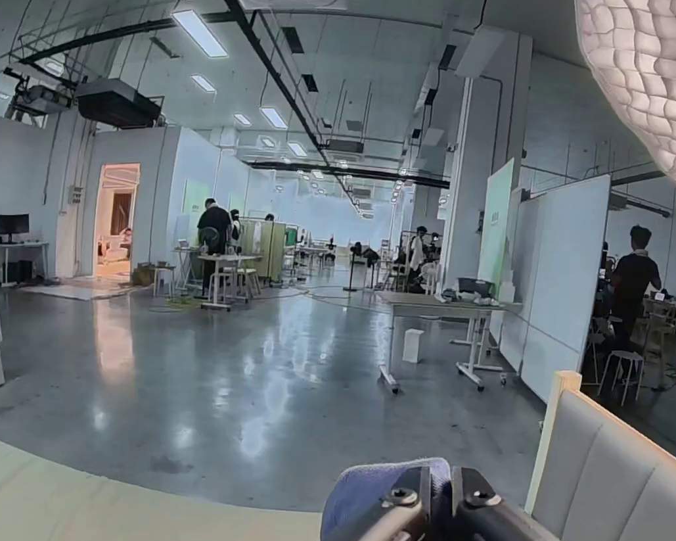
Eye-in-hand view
Question: Guess how far the spot at pixel (394, 286) is from the lens. In m, please.
Answer: Somewhere near 6.68 metres.

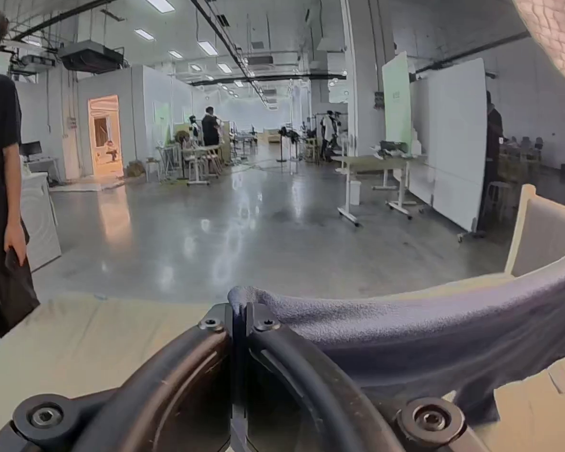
Question: Guess how far the spot at pixel (327, 216) is from the lens. In m, please.
Answer: Somewhere near 3.37 metres.

